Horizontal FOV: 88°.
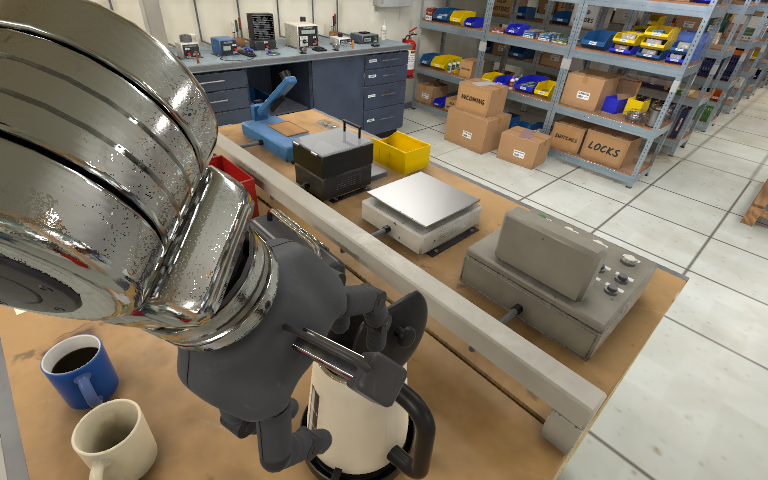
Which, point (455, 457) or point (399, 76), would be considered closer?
point (455, 457)

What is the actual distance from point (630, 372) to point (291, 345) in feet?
7.086

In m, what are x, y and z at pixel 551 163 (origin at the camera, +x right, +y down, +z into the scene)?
(1.646, -0.752, 3.899)

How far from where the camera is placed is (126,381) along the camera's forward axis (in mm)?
691

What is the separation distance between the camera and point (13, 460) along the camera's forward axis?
576 mm

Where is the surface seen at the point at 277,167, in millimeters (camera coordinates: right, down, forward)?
(-381, -259, 1419)

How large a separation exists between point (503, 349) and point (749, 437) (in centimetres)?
177.3

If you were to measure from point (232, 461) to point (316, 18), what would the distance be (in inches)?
155.86

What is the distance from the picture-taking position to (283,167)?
142.2 cm

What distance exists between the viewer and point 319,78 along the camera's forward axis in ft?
10.694

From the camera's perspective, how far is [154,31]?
1357 millimetres

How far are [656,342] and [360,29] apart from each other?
3.768 meters

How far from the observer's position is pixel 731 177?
152.58 inches

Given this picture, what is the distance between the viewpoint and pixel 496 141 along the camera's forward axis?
4.046 meters

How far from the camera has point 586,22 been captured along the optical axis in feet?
14.431

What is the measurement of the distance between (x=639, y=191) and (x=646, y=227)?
0.662 metres

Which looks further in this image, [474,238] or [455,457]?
[474,238]

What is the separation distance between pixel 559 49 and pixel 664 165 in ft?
5.448

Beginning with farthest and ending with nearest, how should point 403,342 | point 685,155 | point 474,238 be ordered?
point 685,155, point 474,238, point 403,342

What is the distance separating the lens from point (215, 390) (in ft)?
0.604

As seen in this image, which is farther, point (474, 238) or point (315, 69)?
point (315, 69)

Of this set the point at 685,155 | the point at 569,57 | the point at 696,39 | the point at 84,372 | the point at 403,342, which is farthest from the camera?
the point at 685,155

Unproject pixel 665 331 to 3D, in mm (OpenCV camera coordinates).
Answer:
(1501, 488, 2116)
